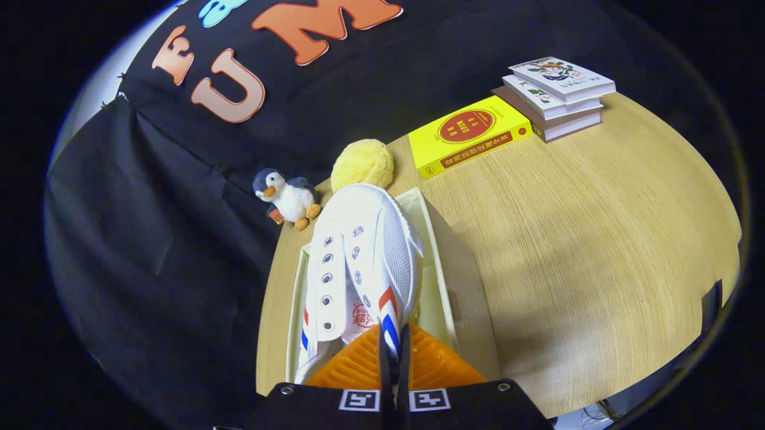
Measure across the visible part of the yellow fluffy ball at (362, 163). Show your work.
Actual size ≈ 14.3 cm
Edge pixels: (334, 166), (393, 161)
Apparent size = √((393 - 334)² + (166 - 161)²) = 59 px
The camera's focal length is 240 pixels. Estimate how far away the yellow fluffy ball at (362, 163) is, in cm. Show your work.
Distance from the camera = focal length · actual size / apparent size = 240 · 14.3 / 59 = 58.2 cm
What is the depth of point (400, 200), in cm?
26.0
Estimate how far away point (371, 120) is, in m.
0.759
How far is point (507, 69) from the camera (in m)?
0.536
